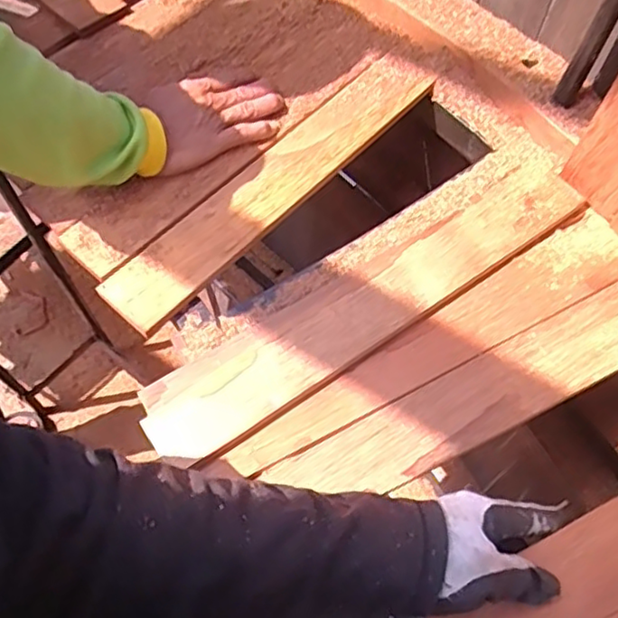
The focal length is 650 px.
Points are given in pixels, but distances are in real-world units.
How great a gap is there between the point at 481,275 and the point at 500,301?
28 mm

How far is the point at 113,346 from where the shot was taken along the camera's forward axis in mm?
1398

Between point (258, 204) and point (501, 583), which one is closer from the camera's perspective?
point (501, 583)

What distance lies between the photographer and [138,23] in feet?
2.409

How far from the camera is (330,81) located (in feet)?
2.230

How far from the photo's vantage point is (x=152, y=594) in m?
0.334

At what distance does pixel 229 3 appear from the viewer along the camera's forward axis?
0.750 m

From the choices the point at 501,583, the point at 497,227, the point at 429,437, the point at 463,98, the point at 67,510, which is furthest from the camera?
the point at 463,98

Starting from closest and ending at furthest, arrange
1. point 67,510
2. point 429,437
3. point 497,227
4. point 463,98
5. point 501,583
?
point 67,510 < point 501,583 < point 429,437 < point 497,227 < point 463,98

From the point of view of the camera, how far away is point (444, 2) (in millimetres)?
697

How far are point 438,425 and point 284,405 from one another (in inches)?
4.67

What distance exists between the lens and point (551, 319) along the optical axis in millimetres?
538

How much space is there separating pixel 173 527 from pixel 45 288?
53.37 inches

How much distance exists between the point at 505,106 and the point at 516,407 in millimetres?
320

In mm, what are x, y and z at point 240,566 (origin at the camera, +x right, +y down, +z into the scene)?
(-37, 140, 351)

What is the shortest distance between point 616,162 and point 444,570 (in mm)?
374

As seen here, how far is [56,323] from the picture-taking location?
4.905ft

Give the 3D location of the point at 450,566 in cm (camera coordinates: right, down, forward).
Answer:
(8.5, 15.4, 38.7)

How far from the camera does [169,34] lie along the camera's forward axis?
0.727m

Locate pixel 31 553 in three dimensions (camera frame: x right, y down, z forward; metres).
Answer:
(-0.134, 0.118, 0.312)

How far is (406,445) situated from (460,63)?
1.357ft

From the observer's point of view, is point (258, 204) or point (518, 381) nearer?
point (518, 381)

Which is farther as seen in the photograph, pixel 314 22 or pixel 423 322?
pixel 314 22
